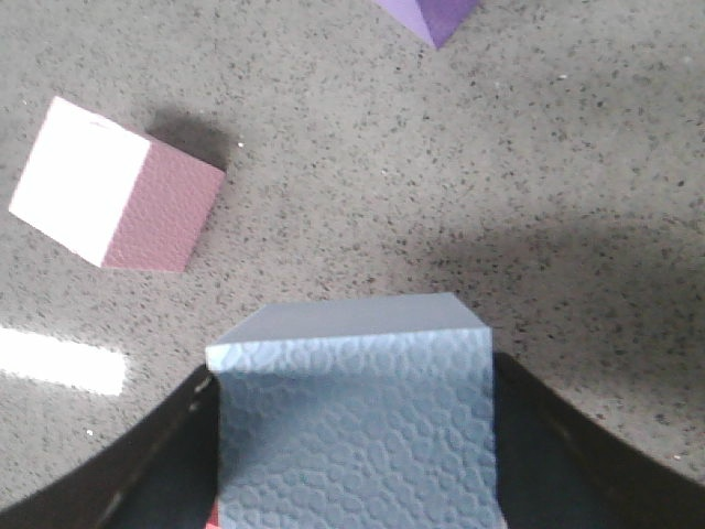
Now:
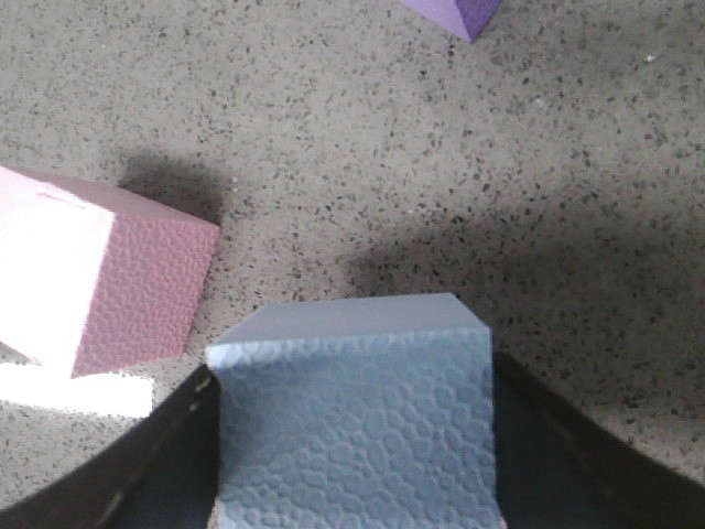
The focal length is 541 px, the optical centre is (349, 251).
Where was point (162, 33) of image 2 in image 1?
[196, 13]
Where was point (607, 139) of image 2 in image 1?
[525, 133]
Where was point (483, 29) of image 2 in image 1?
[445, 40]
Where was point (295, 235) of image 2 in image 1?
[285, 185]
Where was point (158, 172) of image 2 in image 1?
[179, 124]
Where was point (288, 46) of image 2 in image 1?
[296, 36]
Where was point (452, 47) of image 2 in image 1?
[421, 52]
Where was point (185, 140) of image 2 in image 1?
[205, 101]
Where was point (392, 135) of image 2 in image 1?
[369, 113]
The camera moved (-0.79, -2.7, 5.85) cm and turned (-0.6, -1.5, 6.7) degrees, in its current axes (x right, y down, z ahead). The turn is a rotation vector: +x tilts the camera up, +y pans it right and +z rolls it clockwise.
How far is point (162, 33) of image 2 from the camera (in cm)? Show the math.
In image 1: (196, 13)
Lens distortion: small
Corrected for the turn = (196, 13) rotated by (0.6, 1.5, -6.7) degrees = (184, 27)
Parallax in x = 184 − 162 = 22 px
Pixels from centre = 184 − 349 = -165 px
Depth = (focal length × move right − pixels from centre × move ahead) ÷ parallax = (541 × (-0.79) − (-165) × 5.85) ÷ 22 = (-427.39 − (-965.25)) ÷ 22 = 537.86 ÷ 22 = 24.4 cm
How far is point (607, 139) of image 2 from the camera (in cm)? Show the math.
In image 1: (525, 133)
Lens distortion: small
Corrected for the turn = (525, 133) rotated by (0.6, 1.5, -6.7) degrees = (526, 105)
Parallax in x = 526 − 607 = -81 px
Pixels from centre = 526 − 349 = 177 px
Depth = (focal length × move right − pixels from centre × move ahead) ÷ parallax = (541 × (-0.79) − 177 × 5.85) ÷ (-81) = (-427.39 − 1035.45) ÷ (-81) = -1462.84 ÷ (-81) = 18.1 cm
